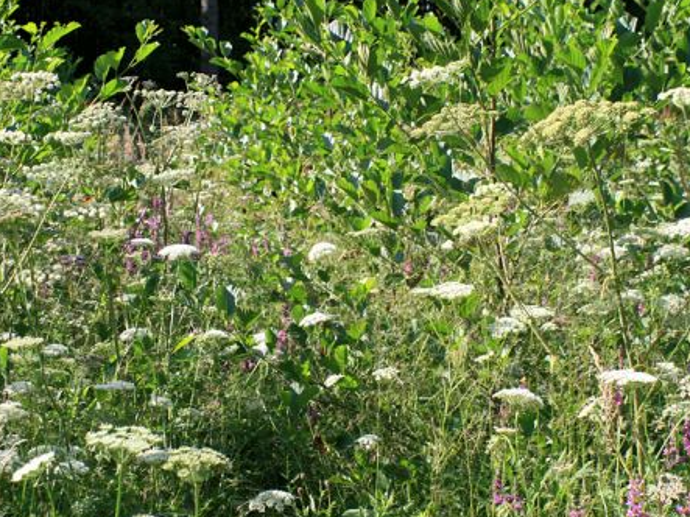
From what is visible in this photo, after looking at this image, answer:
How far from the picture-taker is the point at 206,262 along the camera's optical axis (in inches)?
146

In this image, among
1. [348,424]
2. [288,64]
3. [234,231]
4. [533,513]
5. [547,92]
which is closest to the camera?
[533,513]

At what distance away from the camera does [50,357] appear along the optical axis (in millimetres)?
2936

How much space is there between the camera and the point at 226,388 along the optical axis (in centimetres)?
324

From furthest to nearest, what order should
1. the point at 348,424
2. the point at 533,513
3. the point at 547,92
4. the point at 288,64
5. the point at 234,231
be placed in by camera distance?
1. the point at 288,64
2. the point at 234,231
3. the point at 547,92
4. the point at 348,424
5. the point at 533,513

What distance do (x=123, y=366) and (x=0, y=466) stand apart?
0.86 meters

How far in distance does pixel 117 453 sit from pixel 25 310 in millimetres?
984

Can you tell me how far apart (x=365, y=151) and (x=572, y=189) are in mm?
1157

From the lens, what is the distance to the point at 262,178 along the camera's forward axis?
5.27 meters

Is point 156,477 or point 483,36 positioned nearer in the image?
point 156,477

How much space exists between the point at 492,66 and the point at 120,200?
123 centimetres

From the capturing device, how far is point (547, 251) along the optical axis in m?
3.78

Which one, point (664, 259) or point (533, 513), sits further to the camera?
point (664, 259)

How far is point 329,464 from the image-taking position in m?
2.96

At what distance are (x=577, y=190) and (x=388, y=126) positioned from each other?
0.75 metres

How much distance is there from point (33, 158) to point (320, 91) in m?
1.04

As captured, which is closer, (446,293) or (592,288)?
(446,293)

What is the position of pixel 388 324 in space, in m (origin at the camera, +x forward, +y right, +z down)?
(3.55, 0.14, 0.21)

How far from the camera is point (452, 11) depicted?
10.6ft

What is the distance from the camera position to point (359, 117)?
4641 millimetres

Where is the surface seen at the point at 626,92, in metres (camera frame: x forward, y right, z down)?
(3.18, 0.80, -0.47)

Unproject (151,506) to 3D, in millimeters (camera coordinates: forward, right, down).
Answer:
(2619, -452, 581)

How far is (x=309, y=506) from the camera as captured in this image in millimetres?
2925
